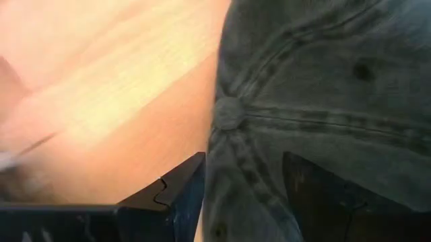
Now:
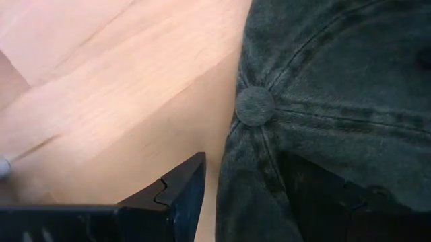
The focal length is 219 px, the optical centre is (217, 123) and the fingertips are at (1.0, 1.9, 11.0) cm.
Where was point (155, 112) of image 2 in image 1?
[138, 112]
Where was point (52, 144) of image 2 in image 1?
[50, 140]
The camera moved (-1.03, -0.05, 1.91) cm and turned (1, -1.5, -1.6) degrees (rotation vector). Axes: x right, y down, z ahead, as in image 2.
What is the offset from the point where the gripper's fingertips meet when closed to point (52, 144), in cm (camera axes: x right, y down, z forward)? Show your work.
Match in image 1: (50, 140)
Lens distortion: small
Without the rotation = (50, 140) rotated by (-1, 1.5, 1.6) degrees = (58, 139)
Disparity in x = 58 - 52 = 6 px, too small to triangulate
Depth: about 10.4 cm
Right of the camera = (x - centre x) * depth / focal length = (52 - 217) * 10.4 / 219 = -7.8 cm
Down from the camera = (y - centre y) * depth / focal length = (144 - 123) * 10.4 / 219 = 1.0 cm
From the fingertips = (right, down, depth) - fingertips = (-7.8, 1.0, 10.4) - (1.0, 1.9, 11.0) = (-8.8, -0.9, -0.6) cm
Is that point where the fingertips would close? no
